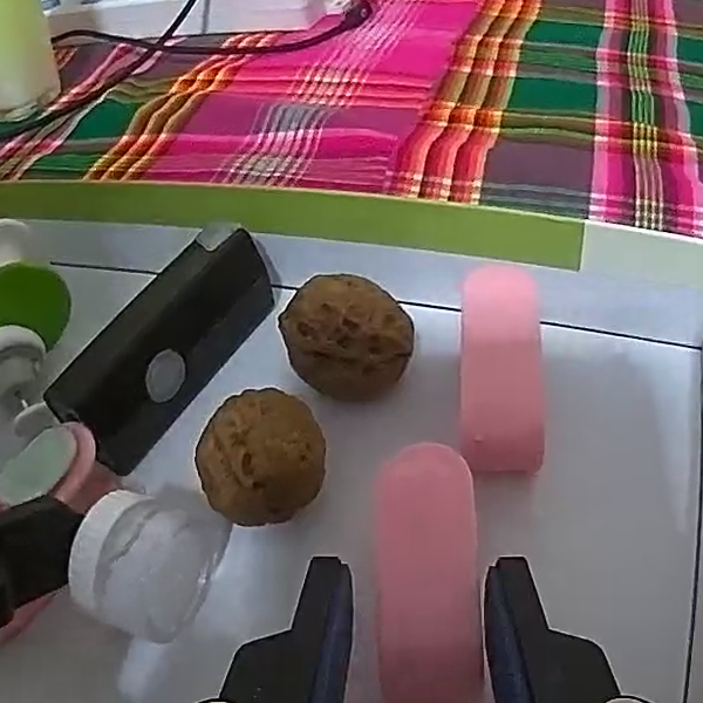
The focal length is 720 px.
Prompt: Before I do anything, I need to know how wide the walnut at column 347, row 335 is. (Unit: metres)
Response: About 0.030 metres

Prompt: What is the distance between the camera and the walnut at column 347, row 335, in metres?
Response: About 0.157 metres

